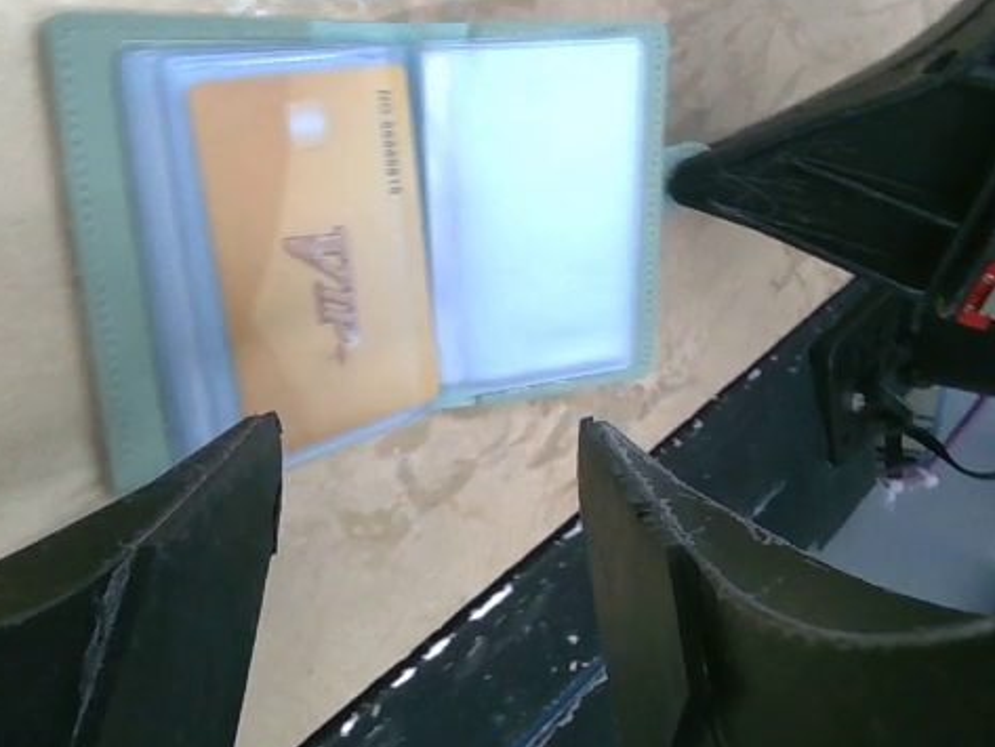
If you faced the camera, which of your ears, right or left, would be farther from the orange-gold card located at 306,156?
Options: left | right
left
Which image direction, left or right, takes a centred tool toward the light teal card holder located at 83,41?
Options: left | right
left
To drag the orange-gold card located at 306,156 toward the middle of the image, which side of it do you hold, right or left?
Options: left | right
right
